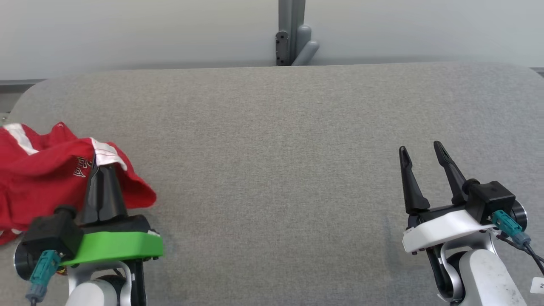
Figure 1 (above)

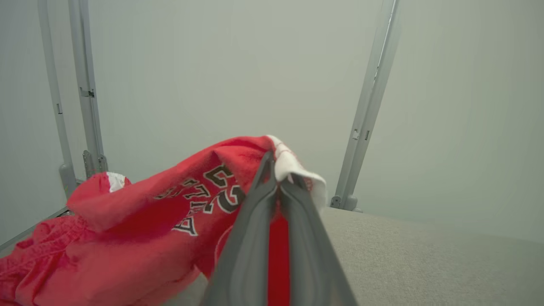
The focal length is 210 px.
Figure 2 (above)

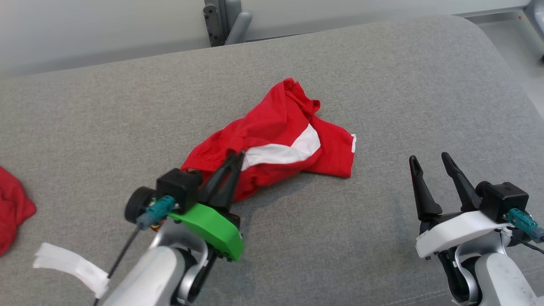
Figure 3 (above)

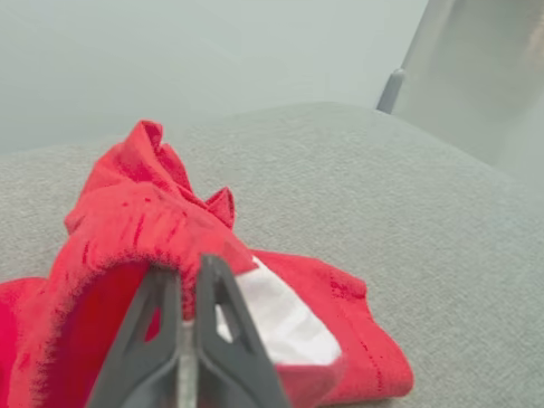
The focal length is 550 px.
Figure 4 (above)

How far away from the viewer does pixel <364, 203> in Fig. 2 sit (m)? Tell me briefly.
About 0.796 m from the camera.

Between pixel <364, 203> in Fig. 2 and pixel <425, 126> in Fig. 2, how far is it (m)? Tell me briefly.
It's about 0.347 m.

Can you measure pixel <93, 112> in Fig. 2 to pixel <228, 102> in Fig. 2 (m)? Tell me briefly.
The distance is about 0.558 m.

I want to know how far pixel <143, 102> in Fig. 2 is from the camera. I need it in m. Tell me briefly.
0.770 m or so.

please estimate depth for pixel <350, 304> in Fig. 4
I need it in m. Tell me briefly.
Roughly 0.292 m.

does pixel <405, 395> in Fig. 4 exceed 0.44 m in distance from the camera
No.

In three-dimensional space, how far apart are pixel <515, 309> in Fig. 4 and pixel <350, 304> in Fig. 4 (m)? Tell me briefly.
Around 0.141 m, point to point.

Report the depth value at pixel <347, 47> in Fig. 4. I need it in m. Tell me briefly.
It's roughly 1.061 m from the lens.

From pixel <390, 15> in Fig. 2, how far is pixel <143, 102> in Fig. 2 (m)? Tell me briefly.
Estimated: 0.875 m.

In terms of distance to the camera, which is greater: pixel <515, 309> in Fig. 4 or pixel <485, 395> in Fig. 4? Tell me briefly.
The more distant is pixel <515, 309> in Fig. 4.

